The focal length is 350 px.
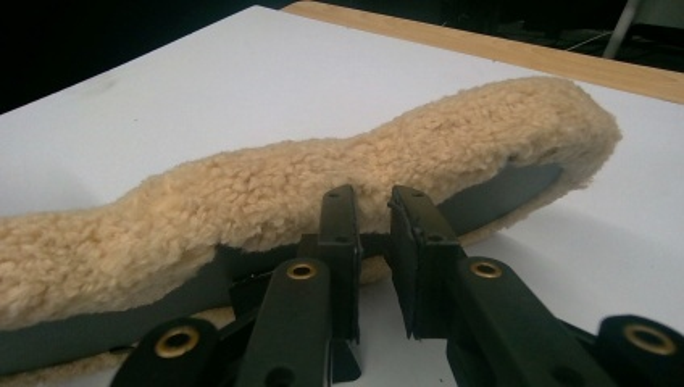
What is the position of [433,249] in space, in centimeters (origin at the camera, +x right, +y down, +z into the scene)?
(2.0, 1.2, 7.5)

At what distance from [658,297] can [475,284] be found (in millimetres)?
191

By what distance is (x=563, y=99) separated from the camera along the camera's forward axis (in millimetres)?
129

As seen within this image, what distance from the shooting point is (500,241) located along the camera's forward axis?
21.7cm

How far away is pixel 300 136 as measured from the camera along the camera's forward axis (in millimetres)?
310

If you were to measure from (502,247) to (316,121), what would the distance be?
19.1cm

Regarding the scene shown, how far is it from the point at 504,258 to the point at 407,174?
0.423 feet

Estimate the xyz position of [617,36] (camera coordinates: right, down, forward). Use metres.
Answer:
(1.070, -0.610, 1.351)

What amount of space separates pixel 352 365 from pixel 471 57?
339 millimetres

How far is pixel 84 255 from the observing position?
8.8 centimetres

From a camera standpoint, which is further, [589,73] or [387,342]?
[589,73]

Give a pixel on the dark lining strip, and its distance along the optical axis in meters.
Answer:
(499, 189), 0.161 meters

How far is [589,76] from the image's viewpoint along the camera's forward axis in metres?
0.346

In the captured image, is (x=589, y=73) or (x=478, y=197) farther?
(x=589, y=73)

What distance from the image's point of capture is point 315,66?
0.396 meters

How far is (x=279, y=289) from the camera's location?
6.5 centimetres

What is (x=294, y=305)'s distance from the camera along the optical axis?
0.200 feet
